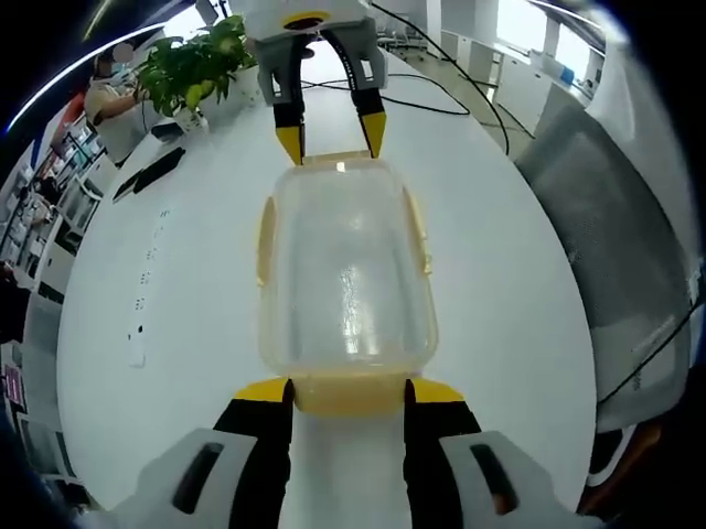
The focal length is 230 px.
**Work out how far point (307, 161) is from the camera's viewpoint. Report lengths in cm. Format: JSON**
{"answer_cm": 18.6}

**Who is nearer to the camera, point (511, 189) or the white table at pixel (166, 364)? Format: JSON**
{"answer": "white table at pixel (166, 364)"}

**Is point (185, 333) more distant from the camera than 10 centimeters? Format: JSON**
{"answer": true}

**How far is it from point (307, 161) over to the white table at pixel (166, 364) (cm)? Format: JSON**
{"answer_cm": 27.5}

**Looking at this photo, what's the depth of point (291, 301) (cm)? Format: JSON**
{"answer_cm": 19.7}

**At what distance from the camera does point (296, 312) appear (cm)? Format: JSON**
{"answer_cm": 19.4}

